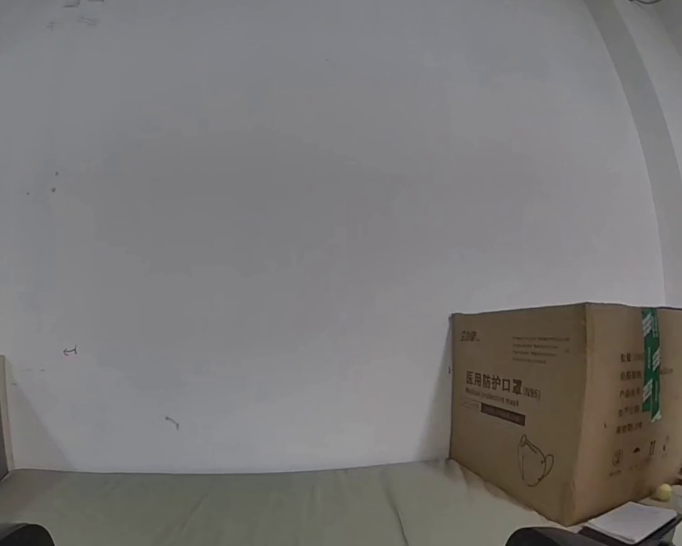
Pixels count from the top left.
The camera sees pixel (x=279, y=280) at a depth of 4.0 ft.
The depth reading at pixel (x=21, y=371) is 3.1 ft.
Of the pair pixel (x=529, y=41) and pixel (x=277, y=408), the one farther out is pixel (x=529, y=41).
